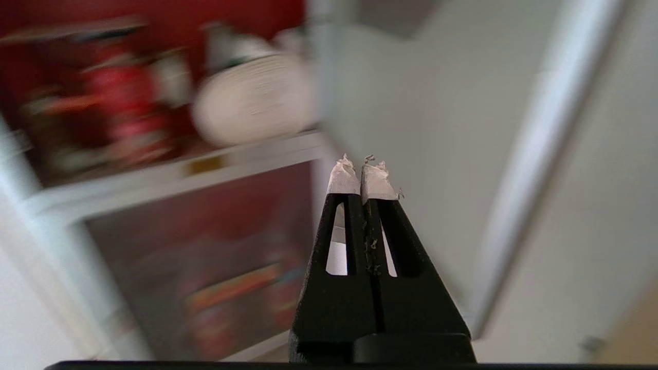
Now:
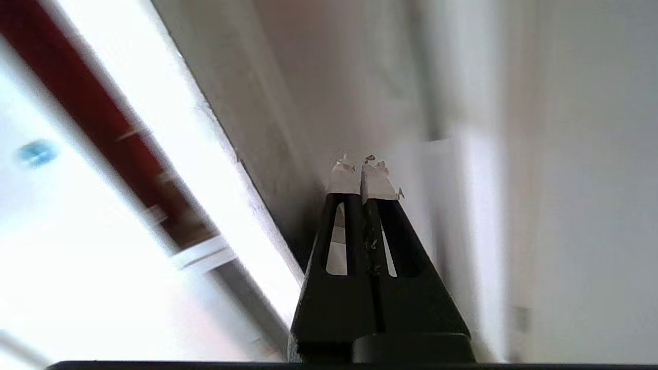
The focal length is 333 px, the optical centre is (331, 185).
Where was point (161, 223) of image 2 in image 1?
[29, 155]
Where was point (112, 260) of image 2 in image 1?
out of view
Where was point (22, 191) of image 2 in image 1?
out of view
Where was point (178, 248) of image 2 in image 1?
[47, 186]
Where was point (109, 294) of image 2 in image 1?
out of view
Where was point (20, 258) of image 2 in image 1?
out of view
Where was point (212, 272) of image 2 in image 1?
[84, 221]
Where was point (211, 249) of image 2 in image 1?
[90, 193]
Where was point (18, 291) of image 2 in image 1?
out of view
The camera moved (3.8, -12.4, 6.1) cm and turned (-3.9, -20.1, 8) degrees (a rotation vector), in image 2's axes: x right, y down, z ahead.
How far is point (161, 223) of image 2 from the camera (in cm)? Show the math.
Same point in image 1: (29, 155)
Lens distortion: small
Corrected for the turn = (29, 155) rotated by (3.9, 20.1, -8) degrees = (193, 167)
Disparity in y = 167 - 223 = -56 px
Pixels from centre = 167 - 185 = -18 px
Depth = (focal length * move down - pixels from centre * move ahead) / disparity = (333 * (-12.4) - (-18) * 6.1) / (-56) = (-4129.2 - (-109.8)) / (-56) = -4019.4 / (-56) = 71.8 cm
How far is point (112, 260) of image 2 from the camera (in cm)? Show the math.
Same point in image 1: out of view, so can't triangulate
Estimated depth ≈ 92.7 cm
